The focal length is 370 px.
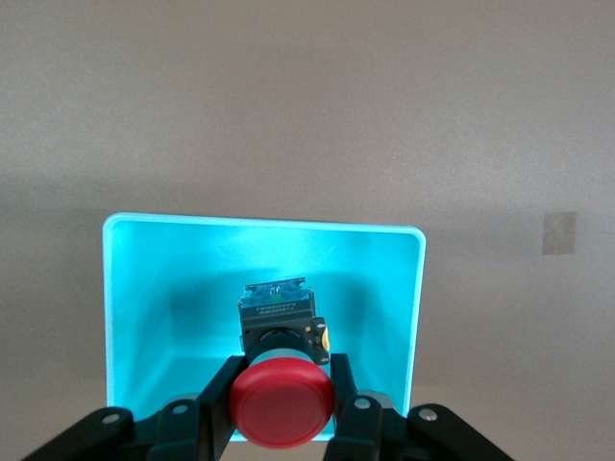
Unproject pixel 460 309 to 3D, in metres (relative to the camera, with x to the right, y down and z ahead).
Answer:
(0.103, 0.052, 0.254)

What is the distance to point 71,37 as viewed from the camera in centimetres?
21.1

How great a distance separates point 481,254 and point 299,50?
17.6 cm

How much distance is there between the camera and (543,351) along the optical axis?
0.265m

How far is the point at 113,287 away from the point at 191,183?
84 millimetres

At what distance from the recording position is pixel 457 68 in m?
0.232

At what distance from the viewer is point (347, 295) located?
244 millimetres

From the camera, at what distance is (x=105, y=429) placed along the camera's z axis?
103 millimetres

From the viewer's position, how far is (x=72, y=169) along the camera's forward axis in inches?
8.68

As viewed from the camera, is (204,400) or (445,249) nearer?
(204,400)

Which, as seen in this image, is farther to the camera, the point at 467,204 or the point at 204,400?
the point at 467,204

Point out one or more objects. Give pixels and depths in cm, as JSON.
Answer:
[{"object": "red cap", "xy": [281, 404], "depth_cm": 12.9}]

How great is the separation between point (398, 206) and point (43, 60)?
226mm

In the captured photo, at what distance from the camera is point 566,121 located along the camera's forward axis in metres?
0.242

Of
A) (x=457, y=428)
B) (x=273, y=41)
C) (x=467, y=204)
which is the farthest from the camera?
(x=467, y=204)

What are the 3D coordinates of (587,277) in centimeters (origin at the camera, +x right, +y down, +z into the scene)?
(19.5, 3.0, 25.9)

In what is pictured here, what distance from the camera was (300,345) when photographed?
15.1 cm

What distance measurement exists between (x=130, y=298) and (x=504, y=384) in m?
0.254
